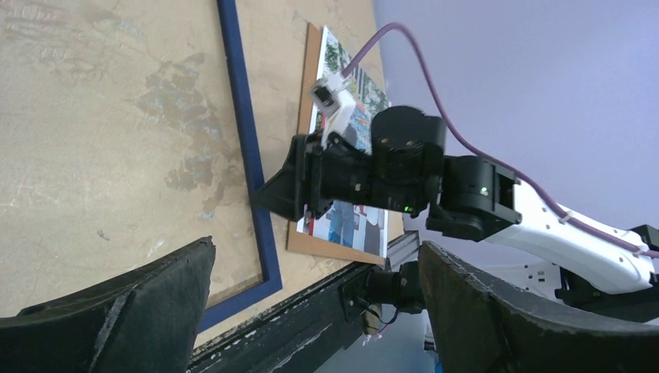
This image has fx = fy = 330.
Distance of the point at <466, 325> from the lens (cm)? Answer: roughly 9.4 cm
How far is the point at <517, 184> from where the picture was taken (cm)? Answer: roughly 34.9 cm
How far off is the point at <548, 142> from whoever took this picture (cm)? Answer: roughly 72.7 cm
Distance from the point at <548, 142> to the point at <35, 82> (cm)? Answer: roughly 84.8 cm
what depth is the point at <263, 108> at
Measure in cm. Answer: roughly 48.5 cm
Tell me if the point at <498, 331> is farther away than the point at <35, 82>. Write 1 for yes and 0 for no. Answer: 0
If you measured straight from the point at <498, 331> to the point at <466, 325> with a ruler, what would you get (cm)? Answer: roughly 1.8 cm
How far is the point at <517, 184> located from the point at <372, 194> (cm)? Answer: roughly 15.3 cm
